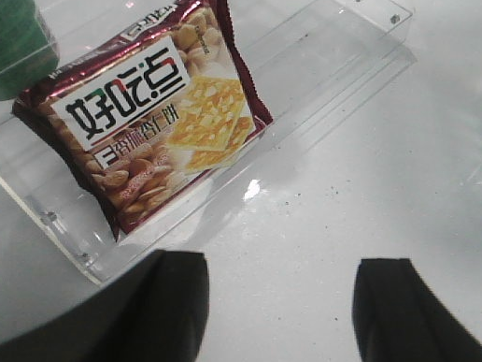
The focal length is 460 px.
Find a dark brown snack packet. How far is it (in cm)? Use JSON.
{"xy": [160, 108], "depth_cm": 29.4}
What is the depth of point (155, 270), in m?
0.11
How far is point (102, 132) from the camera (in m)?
0.27
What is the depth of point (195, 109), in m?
0.31
